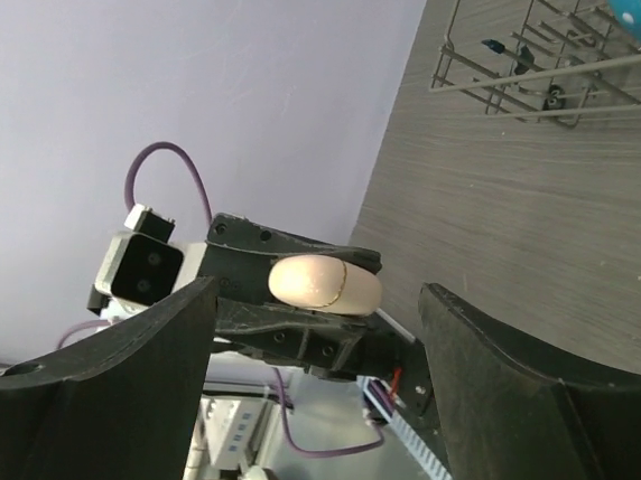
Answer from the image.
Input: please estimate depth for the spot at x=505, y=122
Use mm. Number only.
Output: 527
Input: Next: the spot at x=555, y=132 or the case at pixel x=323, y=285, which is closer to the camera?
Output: case at pixel x=323, y=285
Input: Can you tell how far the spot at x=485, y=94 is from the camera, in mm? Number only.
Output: 569
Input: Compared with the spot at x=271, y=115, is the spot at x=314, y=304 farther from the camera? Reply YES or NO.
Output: NO
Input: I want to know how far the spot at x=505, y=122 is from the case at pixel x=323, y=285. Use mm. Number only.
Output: 437
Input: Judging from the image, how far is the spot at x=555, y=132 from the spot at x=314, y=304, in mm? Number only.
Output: 393
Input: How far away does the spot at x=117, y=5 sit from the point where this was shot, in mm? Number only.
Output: 652
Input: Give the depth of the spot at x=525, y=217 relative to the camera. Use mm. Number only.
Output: 472
